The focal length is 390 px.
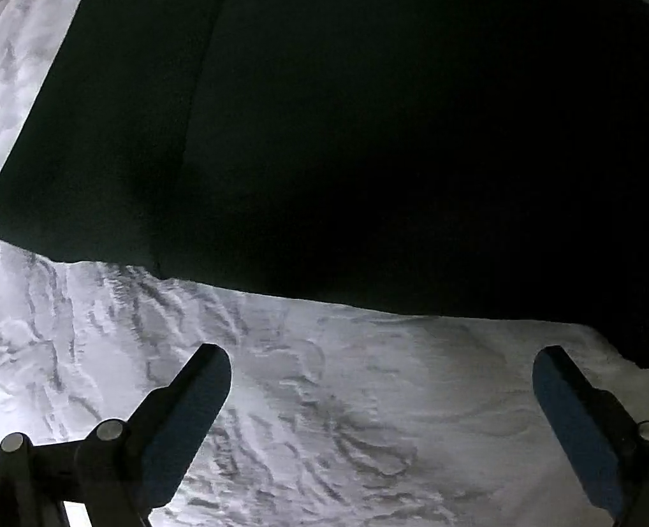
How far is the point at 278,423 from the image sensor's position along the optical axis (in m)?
0.205

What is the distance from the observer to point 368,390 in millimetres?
199

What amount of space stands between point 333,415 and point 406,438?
0.040m

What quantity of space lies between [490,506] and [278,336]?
0.155 m

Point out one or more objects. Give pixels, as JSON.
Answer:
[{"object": "pants", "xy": [410, 135]}]

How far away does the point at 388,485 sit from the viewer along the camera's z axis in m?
0.190

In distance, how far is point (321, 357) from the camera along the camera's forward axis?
20.7 centimetres

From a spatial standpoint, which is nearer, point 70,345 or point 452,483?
point 452,483

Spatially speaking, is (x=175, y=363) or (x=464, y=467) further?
(x=175, y=363)

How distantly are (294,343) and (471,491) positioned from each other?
0.130m

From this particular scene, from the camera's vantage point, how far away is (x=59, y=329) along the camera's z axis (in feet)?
0.779

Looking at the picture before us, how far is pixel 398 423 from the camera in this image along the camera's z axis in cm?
19.3

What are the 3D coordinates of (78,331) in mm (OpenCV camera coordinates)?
(-174, 49, 235)

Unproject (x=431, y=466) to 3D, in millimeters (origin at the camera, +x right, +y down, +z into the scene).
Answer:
(54, 111, 187)

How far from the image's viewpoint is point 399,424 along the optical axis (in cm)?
19.3

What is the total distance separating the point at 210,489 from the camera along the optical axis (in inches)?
8.15

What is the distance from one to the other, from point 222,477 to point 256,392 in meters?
0.062

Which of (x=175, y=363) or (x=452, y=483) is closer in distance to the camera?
(x=452, y=483)
